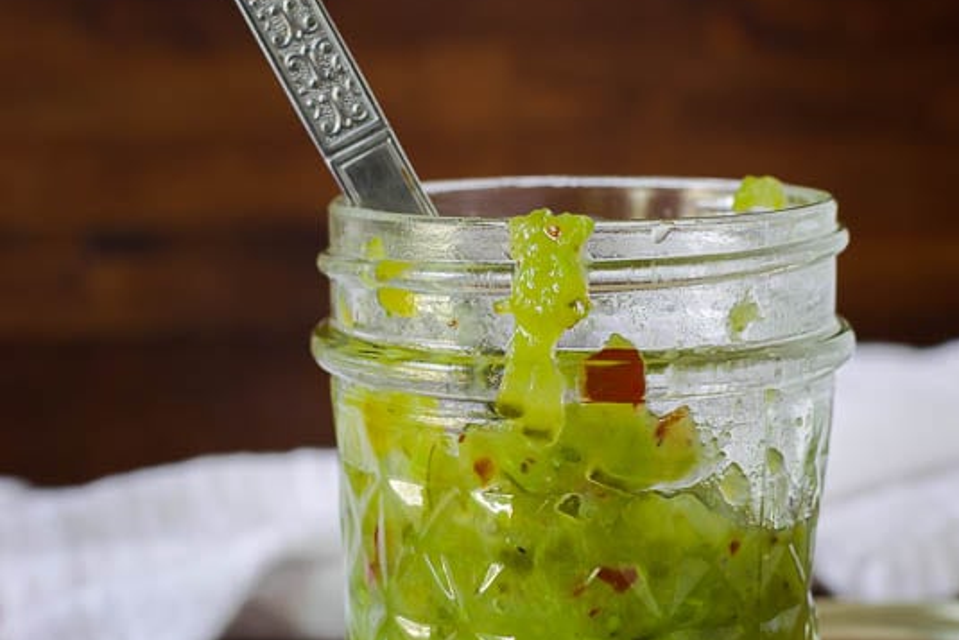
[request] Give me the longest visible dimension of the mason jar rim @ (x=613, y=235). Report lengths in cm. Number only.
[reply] 6.5
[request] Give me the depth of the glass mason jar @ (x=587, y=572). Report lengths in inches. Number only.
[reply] 14.5
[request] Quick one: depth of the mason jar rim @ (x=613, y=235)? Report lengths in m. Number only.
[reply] 0.365
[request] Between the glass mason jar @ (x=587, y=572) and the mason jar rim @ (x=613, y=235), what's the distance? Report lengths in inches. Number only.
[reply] 1.7
